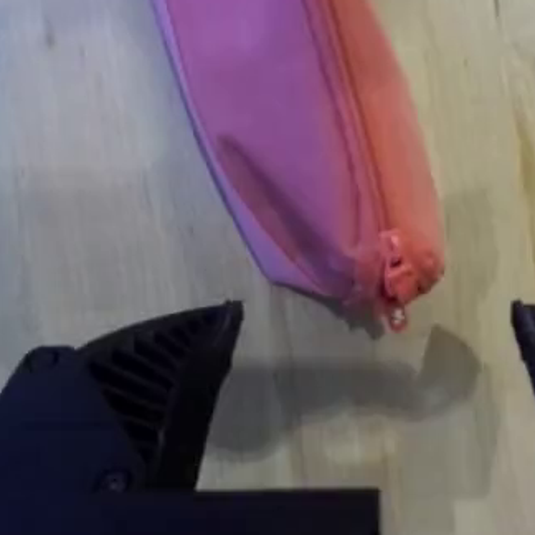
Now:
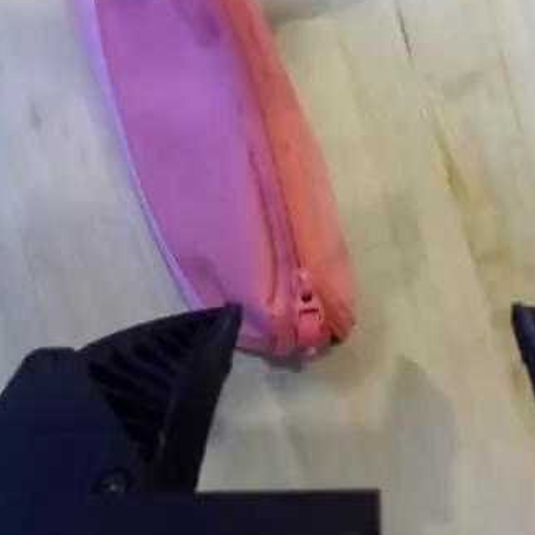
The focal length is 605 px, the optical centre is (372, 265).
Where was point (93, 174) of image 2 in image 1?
[107, 111]
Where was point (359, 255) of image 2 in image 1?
hidden
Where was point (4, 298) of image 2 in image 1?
out of view
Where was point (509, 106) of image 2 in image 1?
out of view
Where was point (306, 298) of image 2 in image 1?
moved
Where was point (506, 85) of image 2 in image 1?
out of view
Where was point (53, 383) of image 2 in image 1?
on the gripper
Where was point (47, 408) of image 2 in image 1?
on the gripper
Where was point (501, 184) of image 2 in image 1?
out of view
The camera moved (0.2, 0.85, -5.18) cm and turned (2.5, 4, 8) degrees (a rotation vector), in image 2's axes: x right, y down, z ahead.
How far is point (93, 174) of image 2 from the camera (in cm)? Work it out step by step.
Match in image 1: (107, 111)
Lens distortion: small
Corrected for the turn = (107, 111) rotated by (-2.5, -4, -8) degrees = (40, 176)
Parallax in x = 40 - 93 = -53 px
Pixels from centre = 40 - 372 = -332 px
Depth = (focal length * move right - pixels from centre * move ahead) / parallax = (605 * 0.2 - (-332) * (-5.18)) / (-53) = (121 - 1719.76) / (-53) = -1598.76 / (-53) = 30.2 cm
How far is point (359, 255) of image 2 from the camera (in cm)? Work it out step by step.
Match in image 1: hidden, so can't triangulate
Depth: about 34.3 cm
